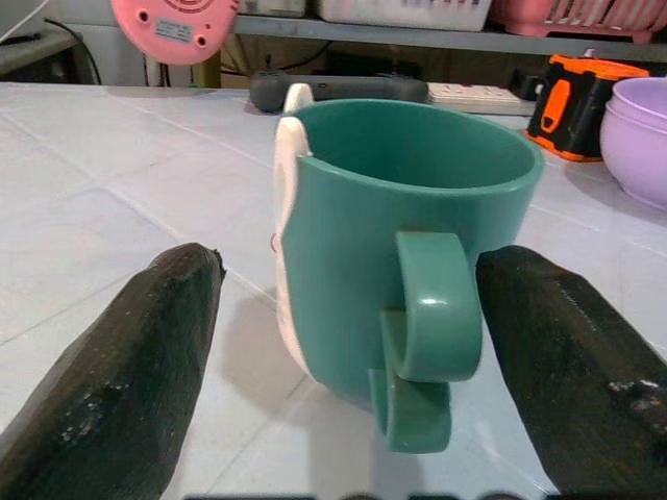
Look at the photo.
Along the viewing direction, how far away is the spot at (155, 291)?
(1) 0.07 m
(2) 0.22 m
(3) 0.12 m
Answer: (1)
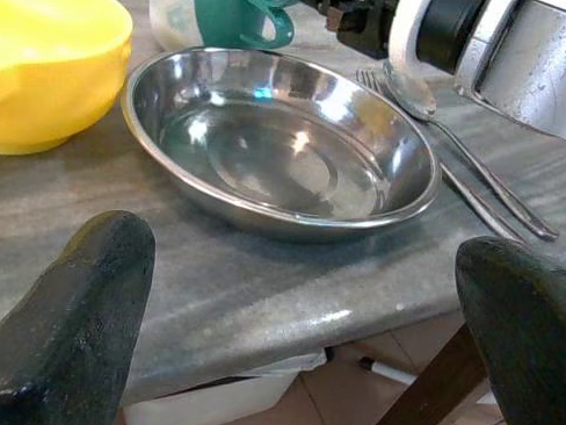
Along the viewing direction, how far away is the spot at (211, 412)?
(1) 0.82 m
(2) 0.23 m
(3) 0.36 m
(4) 0.54 m
Answer: (1)
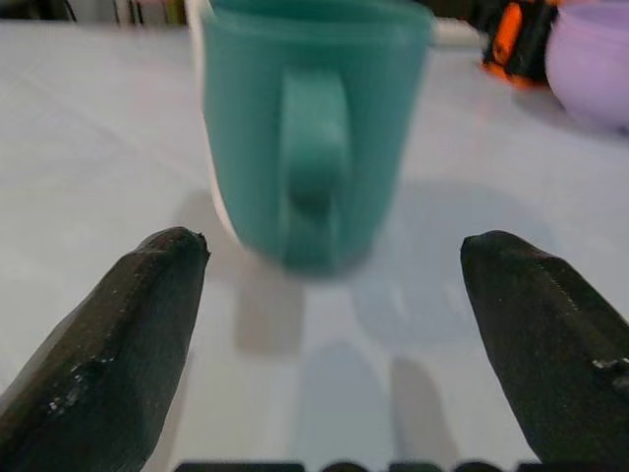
Along the viewing direction, how far away is the spot at (373, 455)?
(1) 0.07 m
(2) 0.04 m
(3) 0.11 m
Answer: (3)
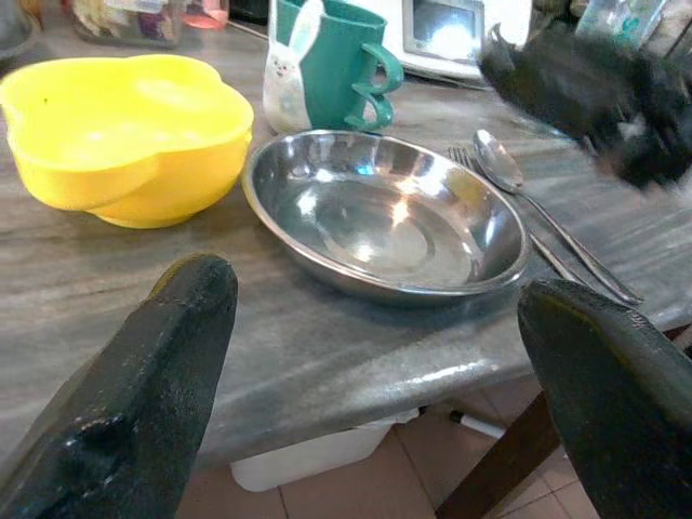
Along the viewing direction, how far away is the spot at (596, 81)?
(1) 0.20 m
(2) 0.14 m
Answer: (1)
